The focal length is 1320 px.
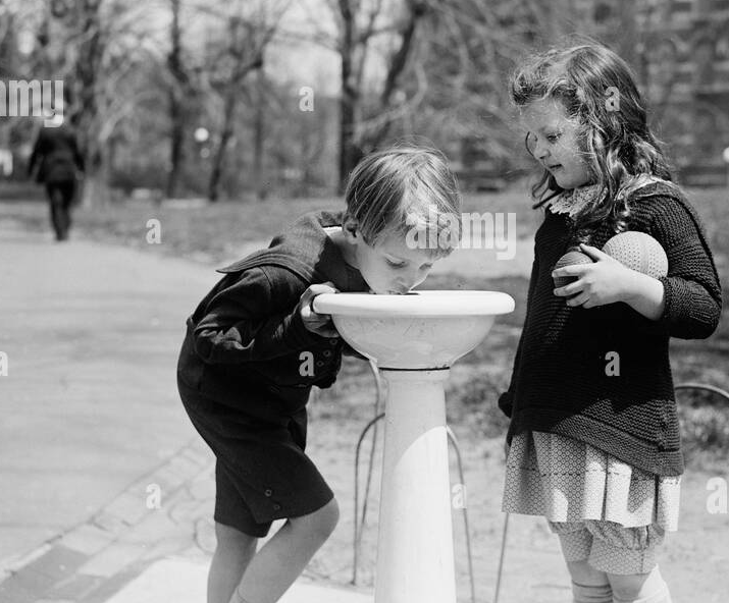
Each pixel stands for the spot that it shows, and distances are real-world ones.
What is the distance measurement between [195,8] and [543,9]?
6.81m

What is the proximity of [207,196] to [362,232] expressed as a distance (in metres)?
50.5

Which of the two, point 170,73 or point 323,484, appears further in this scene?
point 170,73

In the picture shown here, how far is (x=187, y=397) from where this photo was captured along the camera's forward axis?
314cm

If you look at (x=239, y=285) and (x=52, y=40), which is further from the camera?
(x=52, y=40)

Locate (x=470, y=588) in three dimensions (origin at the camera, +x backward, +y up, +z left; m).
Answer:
(-4.46, -0.97, -0.36)

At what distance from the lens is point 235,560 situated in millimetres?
3281

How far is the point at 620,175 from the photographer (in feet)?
9.37

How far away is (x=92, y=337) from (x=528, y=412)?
6609 millimetres

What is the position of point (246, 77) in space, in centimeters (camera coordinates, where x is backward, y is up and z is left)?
(-3784, 640, 337)

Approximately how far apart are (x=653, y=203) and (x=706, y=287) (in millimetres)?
225

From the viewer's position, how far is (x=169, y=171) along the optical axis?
157 ft

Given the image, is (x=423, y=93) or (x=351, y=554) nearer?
(x=351, y=554)

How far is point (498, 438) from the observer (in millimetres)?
7124

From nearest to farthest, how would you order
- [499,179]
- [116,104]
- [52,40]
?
[52,40], [116,104], [499,179]

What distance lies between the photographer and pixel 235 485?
3173 millimetres

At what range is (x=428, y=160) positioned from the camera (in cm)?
284

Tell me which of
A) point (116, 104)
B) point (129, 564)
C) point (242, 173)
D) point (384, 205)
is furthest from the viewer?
point (242, 173)

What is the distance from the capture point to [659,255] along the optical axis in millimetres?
2815

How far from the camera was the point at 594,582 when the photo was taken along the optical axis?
2973 millimetres

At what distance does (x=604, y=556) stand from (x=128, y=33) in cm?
2454

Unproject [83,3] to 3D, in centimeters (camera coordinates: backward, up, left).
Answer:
(-2499, 559, 525)

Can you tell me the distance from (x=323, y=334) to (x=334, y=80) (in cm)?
3554
